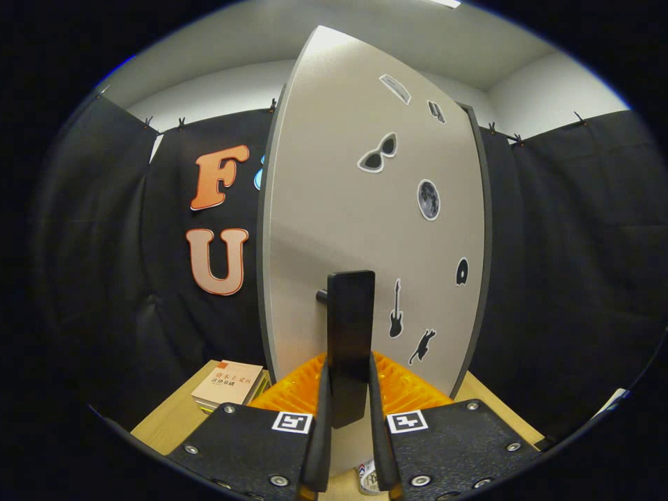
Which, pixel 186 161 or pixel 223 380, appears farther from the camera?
pixel 186 161

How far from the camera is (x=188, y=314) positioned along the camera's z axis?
0.831 meters

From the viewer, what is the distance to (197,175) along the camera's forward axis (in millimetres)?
844

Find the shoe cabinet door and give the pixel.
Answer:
[347, 209]

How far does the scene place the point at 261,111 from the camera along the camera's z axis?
0.867 m

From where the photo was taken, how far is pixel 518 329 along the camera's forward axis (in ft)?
2.700

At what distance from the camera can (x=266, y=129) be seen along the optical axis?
2.824ft

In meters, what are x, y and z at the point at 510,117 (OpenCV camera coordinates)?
(1.439, -1.335, 1.146)

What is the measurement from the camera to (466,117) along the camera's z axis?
1.015 ft

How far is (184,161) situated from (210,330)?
904 mm

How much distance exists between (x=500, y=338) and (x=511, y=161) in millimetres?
1078

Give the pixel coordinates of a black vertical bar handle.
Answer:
[351, 327]

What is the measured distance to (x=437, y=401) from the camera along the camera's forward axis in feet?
0.233

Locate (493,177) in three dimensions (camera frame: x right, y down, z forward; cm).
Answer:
(76.5, -42.2, 86.1)

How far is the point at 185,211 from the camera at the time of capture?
2.742 feet

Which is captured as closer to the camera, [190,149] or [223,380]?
[223,380]

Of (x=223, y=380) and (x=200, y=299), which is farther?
(x=200, y=299)

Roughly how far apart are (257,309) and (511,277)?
1.150 meters

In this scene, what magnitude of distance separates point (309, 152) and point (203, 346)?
42.19 inches
